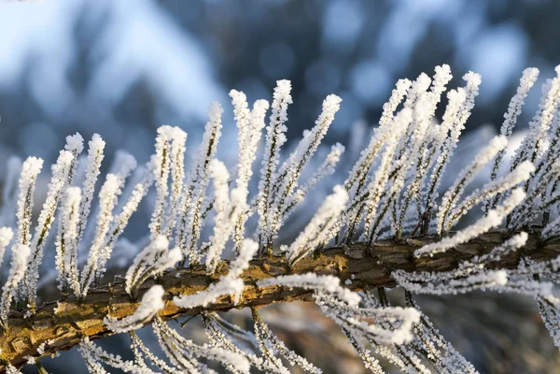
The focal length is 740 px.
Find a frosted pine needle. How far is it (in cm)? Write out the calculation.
Pixel: (140, 312)
Edge pixels: (111, 330), (163, 293)
Span in the image = √((163 - 111)² + (330 - 293)²) = 64 px
True span ≈ 1.6 cm
Distance from the camera = focal length × true span / span in the image = 740 × 1.6 / 64 = 18.5 cm
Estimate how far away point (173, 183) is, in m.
0.205
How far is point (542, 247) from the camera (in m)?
0.220
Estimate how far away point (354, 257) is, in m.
0.226
